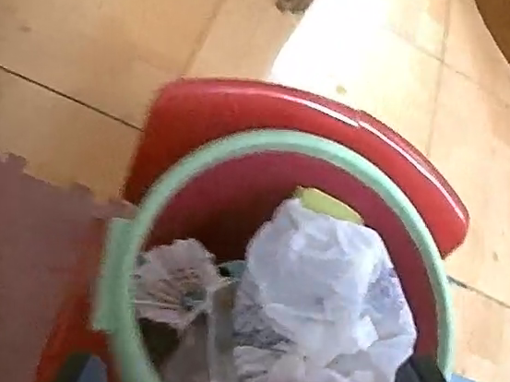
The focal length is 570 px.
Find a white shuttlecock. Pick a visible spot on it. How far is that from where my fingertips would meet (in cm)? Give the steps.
Where the fingertips would meet: at (243, 363), depth ≈ 13.1 cm
White shuttlecock: at (174, 279), depth ≈ 39.4 cm
Ahead = object depth - fingertip depth = 39.4 - 13.1 = 26.3 cm
Right of the fingertips ≈ -4.9 cm
Down from the fingertips ≈ 1.0 cm
Total distance = sqrt(ahead^2 + right^2 + down^2) = sqrt(26.3^2 + (-4.9)^2 + 1.0^2) = 26.8 cm
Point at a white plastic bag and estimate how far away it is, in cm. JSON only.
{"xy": [323, 320], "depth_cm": 38.4}
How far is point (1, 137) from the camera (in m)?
0.82
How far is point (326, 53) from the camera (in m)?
1.09
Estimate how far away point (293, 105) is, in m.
0.40
